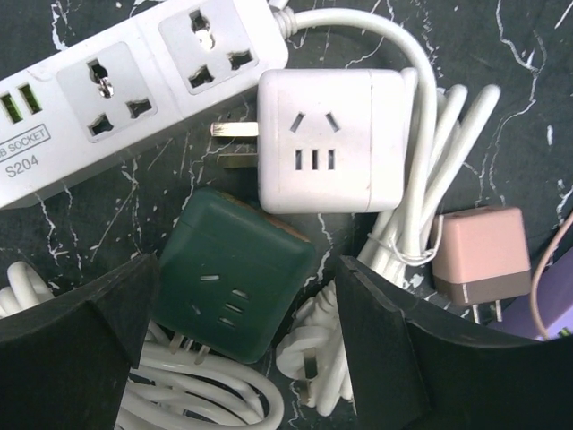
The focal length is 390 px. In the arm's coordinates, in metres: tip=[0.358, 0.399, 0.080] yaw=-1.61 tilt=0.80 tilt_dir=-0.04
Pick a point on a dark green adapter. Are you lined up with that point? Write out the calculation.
Dark green adapter: pixel (238, 260)
Where the gripper would land if lowered vertically: (243, 263)
Offset right in the picture ≈ -0.002 m
Offset up in the picture ≈ 0.001 m
Picture right, in the arm's axes = (cos(yaw), sin(yaw)) = (cos(-1.61), sin(-1.61)) = (-0.039, -0.999)
Picture up, in the arm's axes = (-sin(yaw), cos(yaw)) = (0.999, -0.039)
Move = offset right · picture right + offset up · picture up = -0.002 · (-0.039, -0.999) + 0.001 · (0.999, -0.039) = (0.001, 0.002) m
New position = tip + move = (0.358, 0.399) + (0.001, 0.002) = (0.359, 0.401) m
Distance to move = √(0.001² + 0.002²) = 0.002 m
Lined up (within 0.02 m)? 0.002 < 0.02, so yes
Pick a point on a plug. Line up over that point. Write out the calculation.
Plug: pixel (480, 263)
Where the gripper would land if lowered vertically: (243, 263)
Offset right in the picture ≈ 0.114 m
Offset up in the picture ≈ -0.008 m
Picture right, in the arm's axes = (cos(yaw), sin(yaw)) = (cos(-1.61), sin(-1.61)) = (-0.039, -0.999)
Picture up, in the arm's axes = (-sin(yaw), cos(yaw)) = (0.999, -0.039)
Move = offset right · picture right + offset up · picture up = 0.114 · (-0.039, -0.999) + (-0.008) · (0.999, -0.039) = (-0.012, -0.114) m
New position = tip + move = (0.358, 0.399) + (-0.012, -0.114) = (0.346, 0.285) m
Distance to move = √((-0.012)² + (-0.114)²) = 0.115 m
Lined up before the move (within 0.02 m)? 0.115 ≥ 0.02, so no
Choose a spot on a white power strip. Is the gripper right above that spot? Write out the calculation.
White power strip: pixel (66, 118)
Where the gripper would land if lowered vertically: (243, 263)
Offset right in the picture ≈ -0.078 m
Offset up in the picture ≈ 0.060 m
Picture right, in the arm's axes = (cos(yaw), sin(yaw)) = (cos(-1.61), sin(-1.61)) = (-0.039, -0.999)
Picture up, in the arm's axes = (-sin(yaw), cos(yaw)) = (0.999, -0.039)
Move = offset right · picture right + offset up · picture up = -0.078 · (-0.039, -0.999) + 0.060 · (0.999, -0.039) = (0.063, 0.076) m
New position = tip + move = (0.358, 0.399) + (0.063, 0.076) = (0.421, 0.475) m
Distance to move = √(0.063² + 0.076²) = 0.099 m
Lined up (within 0.02 m)? 0.099 ≥ 0.02, so no
